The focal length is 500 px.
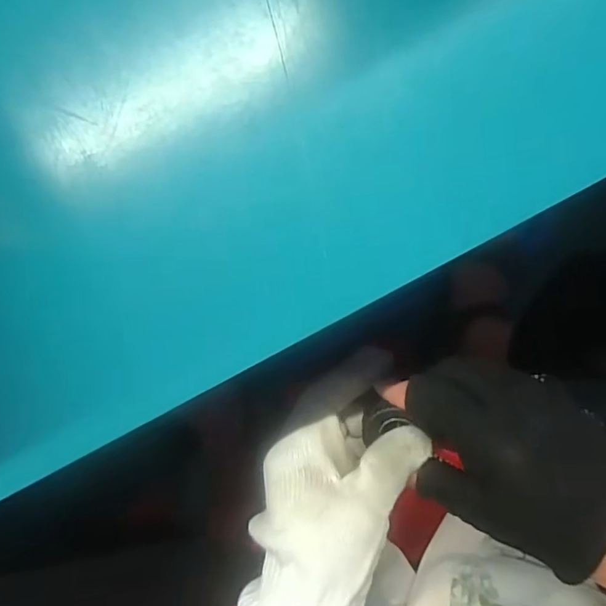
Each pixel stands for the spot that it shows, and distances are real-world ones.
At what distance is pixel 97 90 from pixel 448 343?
1.502 ft

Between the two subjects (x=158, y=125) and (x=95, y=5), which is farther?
(x=158, y=125)

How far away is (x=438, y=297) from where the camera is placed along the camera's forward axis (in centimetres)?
59.7

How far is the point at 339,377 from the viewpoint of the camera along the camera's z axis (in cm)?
29.0

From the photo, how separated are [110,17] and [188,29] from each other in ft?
0.211

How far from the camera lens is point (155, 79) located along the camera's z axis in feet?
1.304

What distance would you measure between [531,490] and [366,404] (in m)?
0.092

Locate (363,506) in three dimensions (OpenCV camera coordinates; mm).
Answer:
(28, 97, 253)

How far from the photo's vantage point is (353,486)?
10.26 inches

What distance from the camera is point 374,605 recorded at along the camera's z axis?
327 millimetres

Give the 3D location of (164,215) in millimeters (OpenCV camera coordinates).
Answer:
(-124, -80, 427)

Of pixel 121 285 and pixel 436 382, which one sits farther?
pixel 121 285

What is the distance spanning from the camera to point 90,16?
348 millimetres

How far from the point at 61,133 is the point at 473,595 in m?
0.401

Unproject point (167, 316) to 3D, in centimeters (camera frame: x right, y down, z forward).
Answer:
(-12.1, 0.9, 43.3)

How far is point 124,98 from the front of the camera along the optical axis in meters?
0.386

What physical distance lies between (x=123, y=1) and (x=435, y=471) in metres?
0.393

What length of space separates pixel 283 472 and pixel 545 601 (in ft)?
0.555

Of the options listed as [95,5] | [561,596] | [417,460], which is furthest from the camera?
[95,5]

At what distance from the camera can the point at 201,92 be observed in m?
0.422

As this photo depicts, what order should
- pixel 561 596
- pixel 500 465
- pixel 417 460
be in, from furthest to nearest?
pixel 561 596 → pixel 417 460 → pixel 500 465

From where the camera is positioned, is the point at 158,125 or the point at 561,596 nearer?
the point at 561,596

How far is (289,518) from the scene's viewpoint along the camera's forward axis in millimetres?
256
